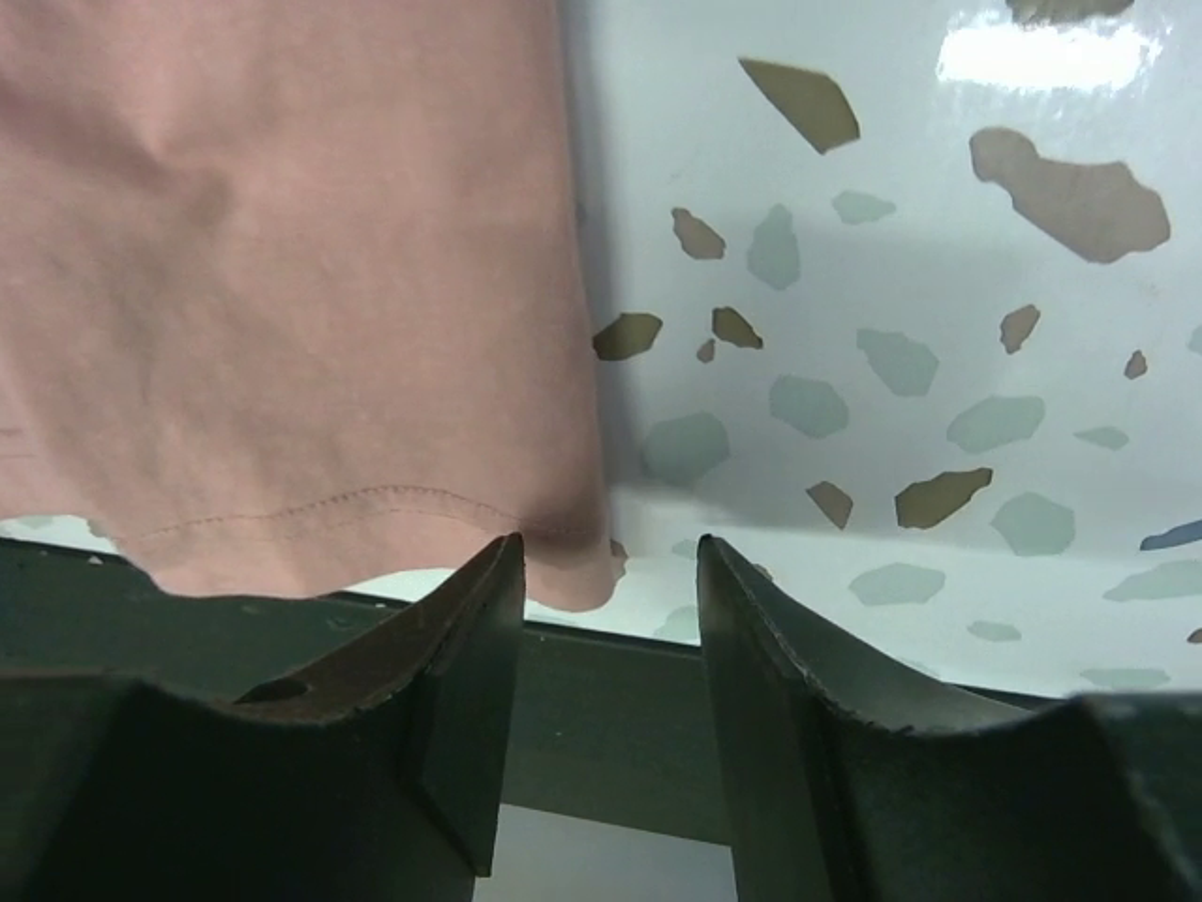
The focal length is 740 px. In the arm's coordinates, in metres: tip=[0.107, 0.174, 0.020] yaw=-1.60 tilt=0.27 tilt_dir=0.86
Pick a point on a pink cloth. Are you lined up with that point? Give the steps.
Pink cloth: at (297, 357)
Where the gripper would land: (623, 503)
Gap right in the image ≈ -0.060 m
Gap up in the image ≈ 0.036 m
Image right, in the arm's axes = (cos(yaw), sin(yaw)) = (cos(-1.60), sin(-1.60)) = (-0.029, -1.000)
Image up, in the arm's axes = (-sin(yaw), cos(yaw)) = (1.000, -0.029)
Move = gap right * image right + gap up * image up = -0.060 * (-0.029, -1.000) + 0.036 * (1.000, -0.029) = (0.038, 0.059) m
Target = tip + move = (0.107, 0.174) + (0.038, 0.059) = (0.145, 0.233) m
Length of the move = sqrt(0.038^2 + 0.059^2) = 0.070 m
Lined up (within 0.02 m)? 0.070 >= 0.02, so no
